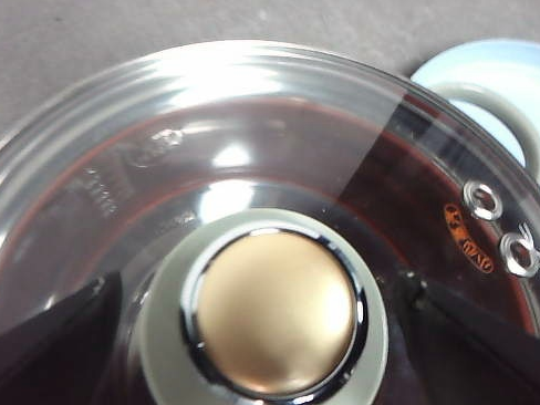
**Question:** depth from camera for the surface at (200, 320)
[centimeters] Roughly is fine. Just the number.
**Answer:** 12

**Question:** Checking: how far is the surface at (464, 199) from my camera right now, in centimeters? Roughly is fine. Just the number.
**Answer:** 21

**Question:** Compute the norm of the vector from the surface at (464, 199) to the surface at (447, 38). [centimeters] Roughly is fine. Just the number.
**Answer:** 24

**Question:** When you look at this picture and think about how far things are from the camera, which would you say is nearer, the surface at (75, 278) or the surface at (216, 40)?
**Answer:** surface at (75, 278)

